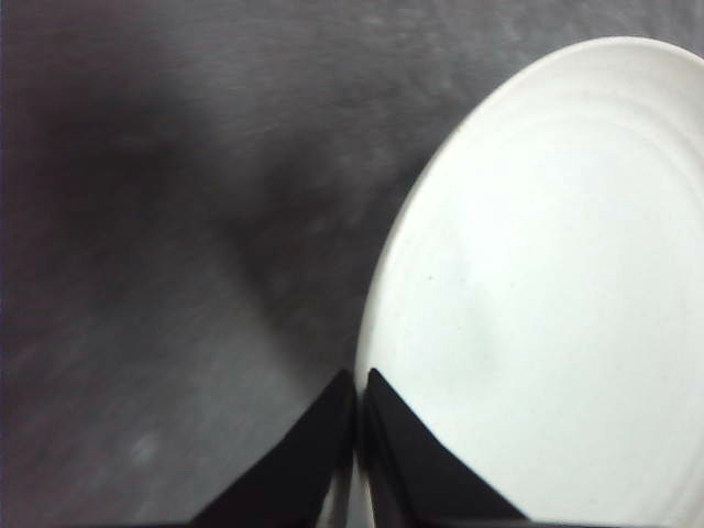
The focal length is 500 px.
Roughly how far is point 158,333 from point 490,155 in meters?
0.165

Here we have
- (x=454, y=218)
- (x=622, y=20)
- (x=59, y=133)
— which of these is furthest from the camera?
(x=622, y=20)

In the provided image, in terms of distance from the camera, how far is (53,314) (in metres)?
0.213

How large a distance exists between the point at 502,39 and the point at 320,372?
0.848ft

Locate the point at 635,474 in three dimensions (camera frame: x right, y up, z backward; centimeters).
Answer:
(10.4, -8.0, -19.0)

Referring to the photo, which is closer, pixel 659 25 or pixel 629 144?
pixel 629 144

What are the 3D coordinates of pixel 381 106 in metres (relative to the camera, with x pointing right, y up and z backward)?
(0.012, 0.094, -0.298)

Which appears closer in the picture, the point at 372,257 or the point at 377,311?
the point at 377,311

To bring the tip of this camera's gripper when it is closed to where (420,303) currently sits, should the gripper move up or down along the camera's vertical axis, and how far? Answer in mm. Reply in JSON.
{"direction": "up", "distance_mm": 19}

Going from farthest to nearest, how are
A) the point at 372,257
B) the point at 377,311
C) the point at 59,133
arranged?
the point at 372,257 → the point at 59,133 → the point at 377,311

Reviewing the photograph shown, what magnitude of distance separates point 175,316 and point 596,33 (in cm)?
36.6

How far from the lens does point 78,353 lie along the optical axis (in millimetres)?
213

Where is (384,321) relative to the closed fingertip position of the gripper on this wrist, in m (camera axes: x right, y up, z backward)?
(0.006, 0.014, -0.011)

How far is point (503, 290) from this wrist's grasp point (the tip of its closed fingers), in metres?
0.060

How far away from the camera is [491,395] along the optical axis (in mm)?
156

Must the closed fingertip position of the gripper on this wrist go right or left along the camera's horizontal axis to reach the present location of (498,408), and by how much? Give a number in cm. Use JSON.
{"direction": "right", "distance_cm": 4.2}

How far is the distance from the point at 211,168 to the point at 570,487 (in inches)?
8.21

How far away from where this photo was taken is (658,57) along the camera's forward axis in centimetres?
15.6

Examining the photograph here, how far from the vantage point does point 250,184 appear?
0.258m

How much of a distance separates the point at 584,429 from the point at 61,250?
0.223 m

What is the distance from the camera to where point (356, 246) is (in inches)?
10.76

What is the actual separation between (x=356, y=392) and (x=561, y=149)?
106 millimetres

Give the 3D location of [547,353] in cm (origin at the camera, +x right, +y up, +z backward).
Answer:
(6.3, -3.0, -16.8)

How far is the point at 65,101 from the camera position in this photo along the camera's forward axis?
0.762ft

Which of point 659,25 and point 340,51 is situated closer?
point 340,51

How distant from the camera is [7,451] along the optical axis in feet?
0.647

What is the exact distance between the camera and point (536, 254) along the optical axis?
0.537ft
